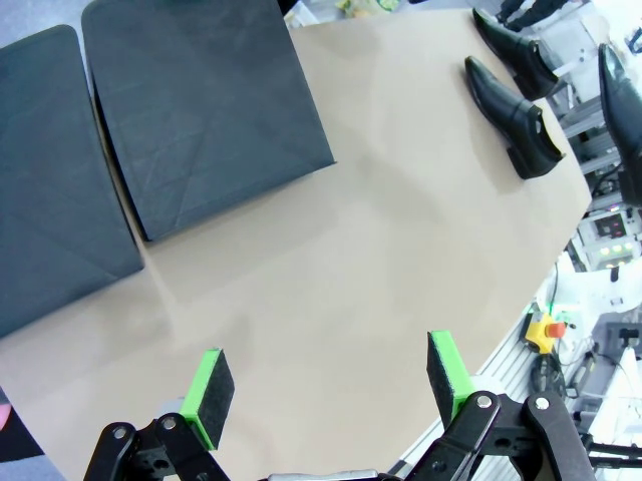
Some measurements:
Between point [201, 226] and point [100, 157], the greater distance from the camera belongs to point [201, 226].
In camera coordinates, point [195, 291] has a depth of 36.6 cm.
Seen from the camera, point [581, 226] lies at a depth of 234.9 cm.
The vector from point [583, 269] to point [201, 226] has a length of 287.9 cm.
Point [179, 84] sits 30.3 cm from the camera.
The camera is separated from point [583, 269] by 230.8 cm.
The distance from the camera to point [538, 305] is 79.9 cm.
